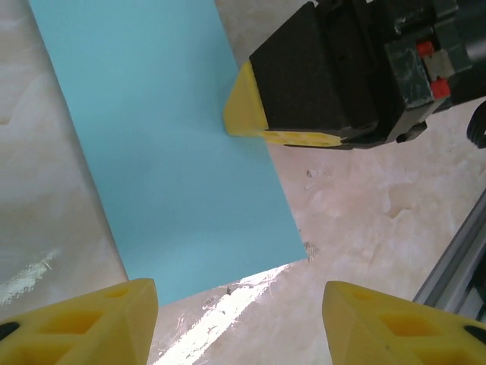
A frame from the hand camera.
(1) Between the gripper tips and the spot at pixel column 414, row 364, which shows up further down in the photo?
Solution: the spot at pixel column 414, row 364
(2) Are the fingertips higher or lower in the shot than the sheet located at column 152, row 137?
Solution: lower
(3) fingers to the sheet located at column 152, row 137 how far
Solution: approx. 4.5 inches
